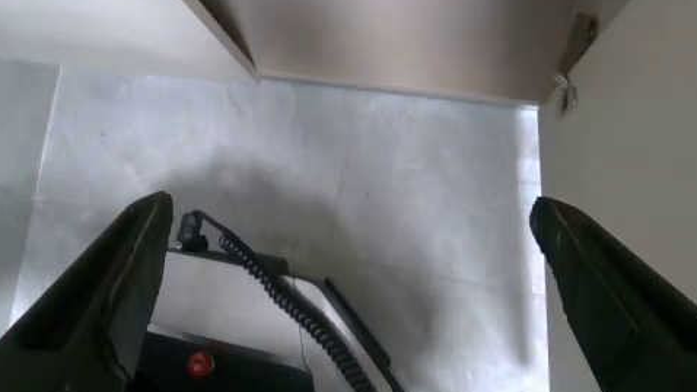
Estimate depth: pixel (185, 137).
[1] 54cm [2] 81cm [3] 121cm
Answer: [2]
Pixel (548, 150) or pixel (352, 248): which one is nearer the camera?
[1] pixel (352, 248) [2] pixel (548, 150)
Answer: [2]
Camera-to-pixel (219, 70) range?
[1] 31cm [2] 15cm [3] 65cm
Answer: [3]
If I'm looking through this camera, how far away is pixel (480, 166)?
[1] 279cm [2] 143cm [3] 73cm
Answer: [3]
